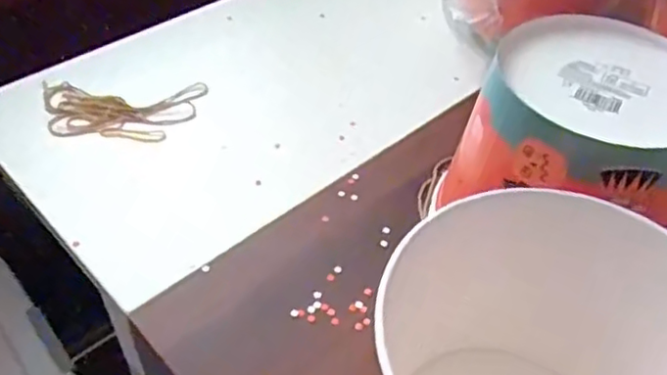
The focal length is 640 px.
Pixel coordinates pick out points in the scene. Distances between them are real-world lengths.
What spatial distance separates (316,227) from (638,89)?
0.237 m

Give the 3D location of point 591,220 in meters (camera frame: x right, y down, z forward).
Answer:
(0.131, 0.017, 0.323)

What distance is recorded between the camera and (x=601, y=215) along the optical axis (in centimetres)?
31.9

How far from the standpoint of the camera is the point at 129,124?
564 mm

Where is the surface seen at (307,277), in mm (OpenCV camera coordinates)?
(-19, 63, 447)

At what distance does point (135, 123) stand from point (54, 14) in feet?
1.607

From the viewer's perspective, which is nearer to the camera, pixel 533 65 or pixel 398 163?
pixel 533 65

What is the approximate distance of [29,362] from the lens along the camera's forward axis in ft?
2.794

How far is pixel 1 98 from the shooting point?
1.945 ft

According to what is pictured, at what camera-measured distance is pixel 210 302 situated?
0.431m

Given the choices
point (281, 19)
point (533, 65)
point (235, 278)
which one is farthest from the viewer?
point (281, 19)

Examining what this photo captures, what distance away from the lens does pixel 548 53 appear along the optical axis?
40.5cm

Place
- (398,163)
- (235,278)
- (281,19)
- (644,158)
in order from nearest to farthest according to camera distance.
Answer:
1. (644,158)
2. (235,278)
3. (398,163)
4. (281,19)

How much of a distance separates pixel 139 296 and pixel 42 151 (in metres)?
0.184

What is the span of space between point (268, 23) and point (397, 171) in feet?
0.886

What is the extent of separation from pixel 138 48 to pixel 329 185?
0.274m

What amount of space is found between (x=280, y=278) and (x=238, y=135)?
163 mm

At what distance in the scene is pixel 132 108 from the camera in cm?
56.9

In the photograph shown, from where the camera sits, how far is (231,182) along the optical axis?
0.517 metres

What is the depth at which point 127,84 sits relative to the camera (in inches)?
23.35

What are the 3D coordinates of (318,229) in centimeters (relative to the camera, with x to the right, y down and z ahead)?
(-1.1, 3.2, 48.1)

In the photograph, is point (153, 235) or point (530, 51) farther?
point (153, 235)
